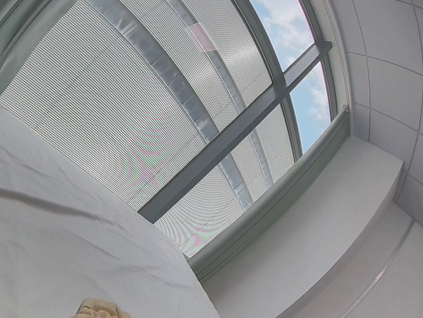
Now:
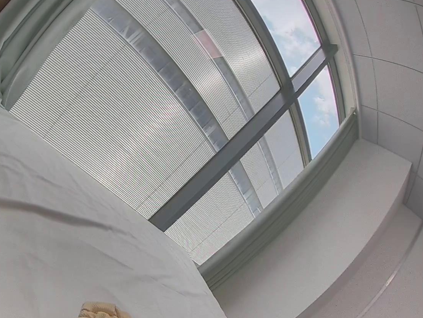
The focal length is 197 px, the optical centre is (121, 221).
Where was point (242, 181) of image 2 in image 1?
[233, 175]
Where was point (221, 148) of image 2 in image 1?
[211, 141]
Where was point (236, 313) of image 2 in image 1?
[225, 306]
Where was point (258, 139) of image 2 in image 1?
[249, 132]
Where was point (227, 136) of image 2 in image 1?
[218, 129]
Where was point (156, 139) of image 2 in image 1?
[146, 130]
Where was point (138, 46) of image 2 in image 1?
[131, 38]
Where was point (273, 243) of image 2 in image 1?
[262, 236]
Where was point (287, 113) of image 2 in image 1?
[278, 107]
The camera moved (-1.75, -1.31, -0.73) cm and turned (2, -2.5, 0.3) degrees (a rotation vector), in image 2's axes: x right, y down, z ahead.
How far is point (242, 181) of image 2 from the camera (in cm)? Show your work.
Same point in image 1: (233, 175)
Lens distortion: too large to triangulate
Estimated depth ≈ 147.6 cm
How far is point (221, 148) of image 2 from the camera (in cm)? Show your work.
Same point in image 1: (211, 141)
Lens distortion: too large to triangulate
Estimated depth ≈ 138.9 cm
